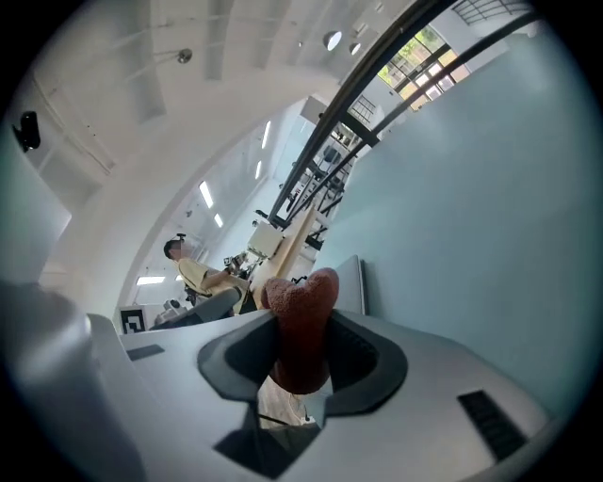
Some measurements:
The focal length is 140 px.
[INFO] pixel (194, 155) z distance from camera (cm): 153.2
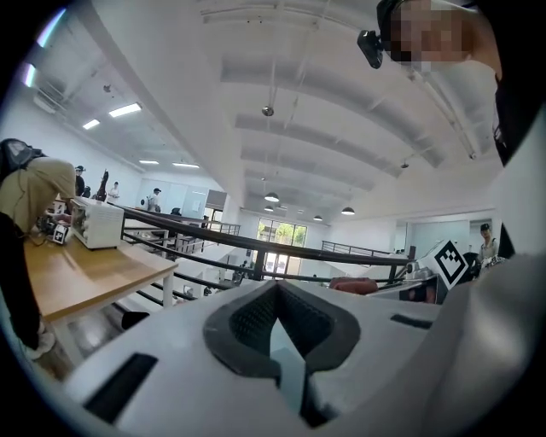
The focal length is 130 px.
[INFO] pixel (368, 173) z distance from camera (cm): 399.3
